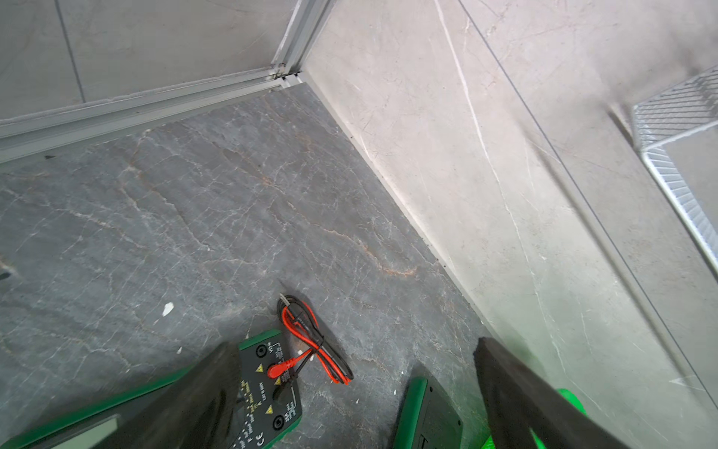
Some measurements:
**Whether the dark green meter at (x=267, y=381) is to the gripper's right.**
no

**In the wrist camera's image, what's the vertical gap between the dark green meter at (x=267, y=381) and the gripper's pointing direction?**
Jog 5.2in down.

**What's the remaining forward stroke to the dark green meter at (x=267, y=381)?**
2.8in.

